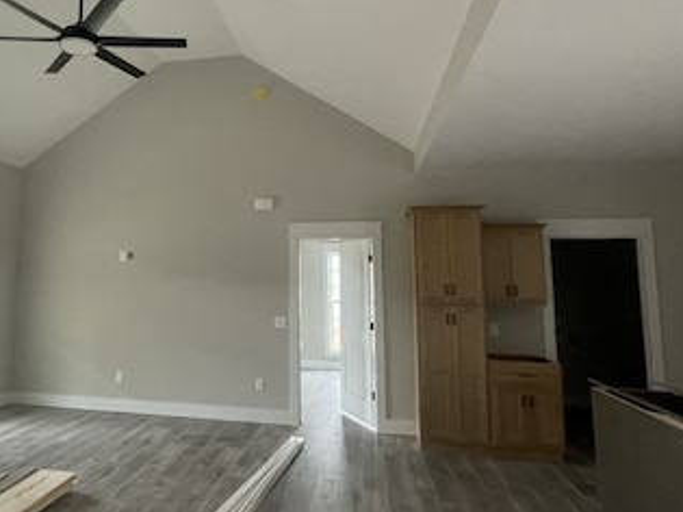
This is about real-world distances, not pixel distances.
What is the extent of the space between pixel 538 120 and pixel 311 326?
265 inches

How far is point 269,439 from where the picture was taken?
553cm

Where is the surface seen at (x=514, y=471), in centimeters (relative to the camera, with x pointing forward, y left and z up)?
(519, -130, -174)

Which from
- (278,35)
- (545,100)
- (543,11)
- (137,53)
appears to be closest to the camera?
(543,11)

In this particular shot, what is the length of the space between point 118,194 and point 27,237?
4.46ft

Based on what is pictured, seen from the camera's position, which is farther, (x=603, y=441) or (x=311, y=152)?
(x=311, y=152)

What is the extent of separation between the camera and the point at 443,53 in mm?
3704

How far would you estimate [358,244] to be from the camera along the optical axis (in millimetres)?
6537

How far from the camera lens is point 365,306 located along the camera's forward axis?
6.41 m

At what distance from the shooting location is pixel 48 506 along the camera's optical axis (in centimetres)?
349

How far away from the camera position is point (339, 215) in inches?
241

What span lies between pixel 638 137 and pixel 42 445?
5.79 metres

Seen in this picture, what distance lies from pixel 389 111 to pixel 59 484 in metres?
4.23

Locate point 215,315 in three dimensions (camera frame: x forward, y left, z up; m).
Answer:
(6.09, 1.49, -0.66)

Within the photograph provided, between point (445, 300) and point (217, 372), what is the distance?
2550mm

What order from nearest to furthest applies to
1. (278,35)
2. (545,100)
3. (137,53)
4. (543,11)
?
(543,11), (545,100), (278,35), (137,53)

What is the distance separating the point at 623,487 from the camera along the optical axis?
3.96 metres

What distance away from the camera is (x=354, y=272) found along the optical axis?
6813 millimetres

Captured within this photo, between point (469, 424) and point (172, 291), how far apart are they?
328cm

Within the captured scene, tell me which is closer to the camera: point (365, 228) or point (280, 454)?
point (280, 454)

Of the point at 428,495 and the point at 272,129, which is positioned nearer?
the point at 428,495

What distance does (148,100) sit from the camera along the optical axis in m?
6.11

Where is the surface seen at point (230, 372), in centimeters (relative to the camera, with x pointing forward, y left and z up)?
(609, 130, -128)
